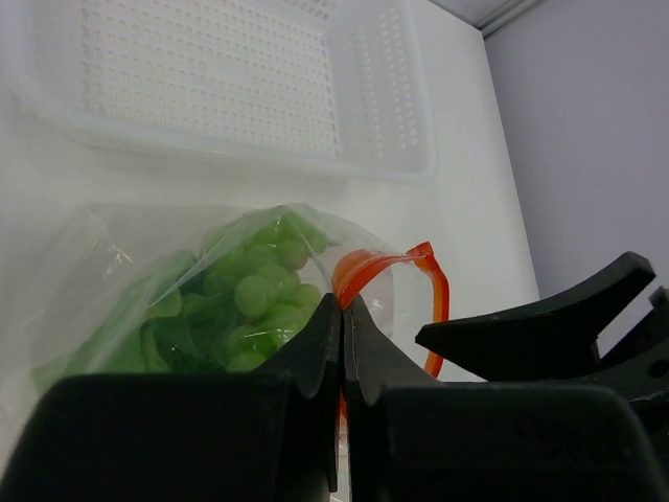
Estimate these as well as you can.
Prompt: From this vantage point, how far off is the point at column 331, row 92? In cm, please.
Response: 48.1

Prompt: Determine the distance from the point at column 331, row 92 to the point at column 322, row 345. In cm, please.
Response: 43.9

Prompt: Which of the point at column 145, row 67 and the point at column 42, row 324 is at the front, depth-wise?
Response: point at column 42, row 324

